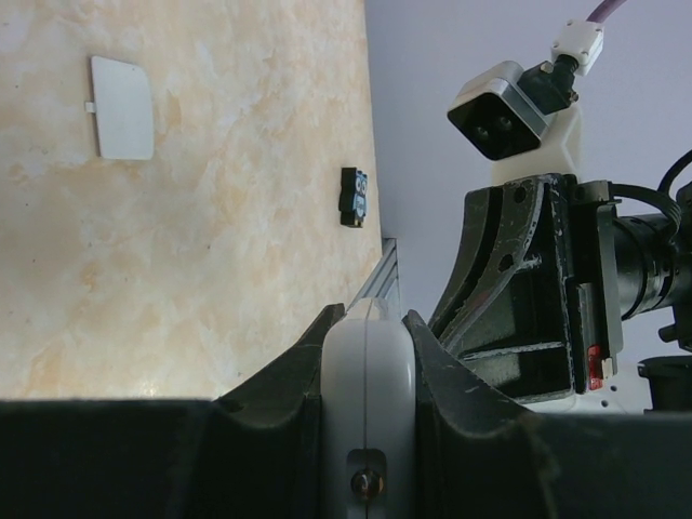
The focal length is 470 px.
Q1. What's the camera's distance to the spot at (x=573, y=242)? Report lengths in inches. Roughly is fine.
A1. It's roughly 8 in from the lens.

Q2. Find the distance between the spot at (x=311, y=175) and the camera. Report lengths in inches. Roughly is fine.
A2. Estimated at 19 in.

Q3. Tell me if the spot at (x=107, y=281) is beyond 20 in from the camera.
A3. no

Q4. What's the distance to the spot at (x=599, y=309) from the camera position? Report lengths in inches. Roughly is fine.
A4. I'd say 8 in.

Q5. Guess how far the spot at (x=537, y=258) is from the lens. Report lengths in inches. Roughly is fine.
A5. Roughly 8 in.

